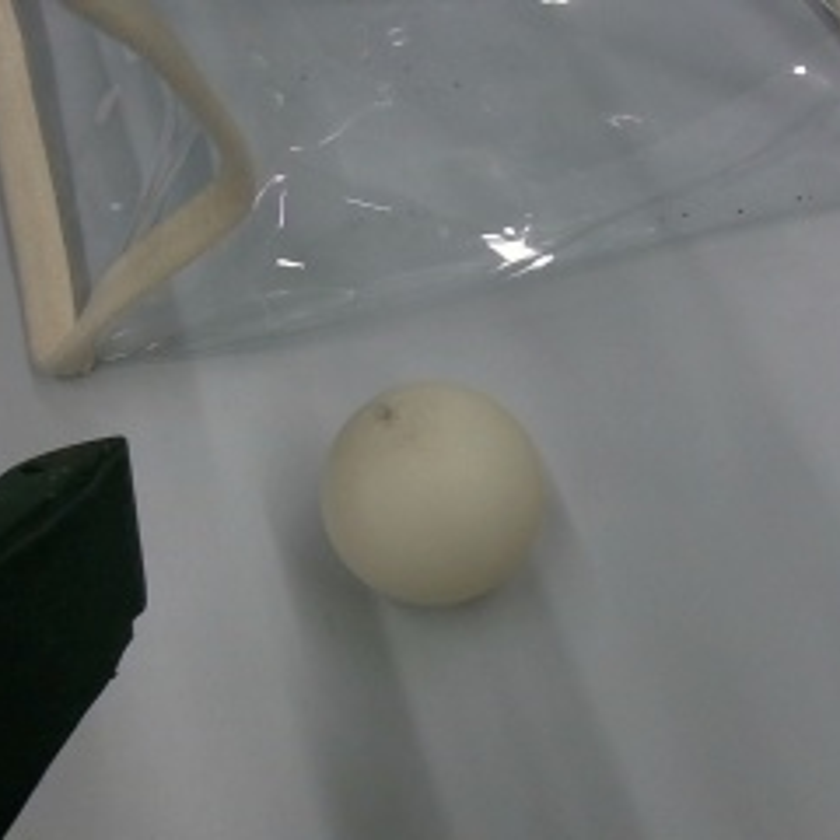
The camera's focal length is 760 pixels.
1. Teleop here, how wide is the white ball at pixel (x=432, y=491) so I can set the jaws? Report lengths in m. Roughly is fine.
Something like 0.04 m.
